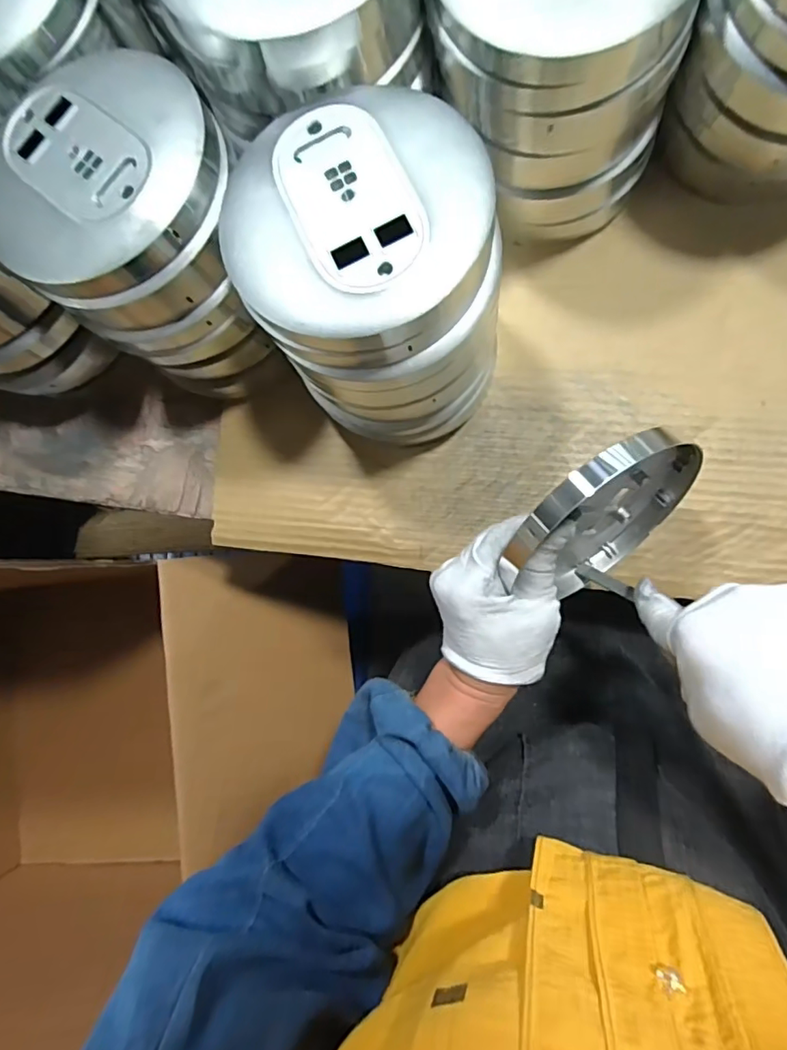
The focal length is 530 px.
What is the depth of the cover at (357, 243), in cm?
26.4
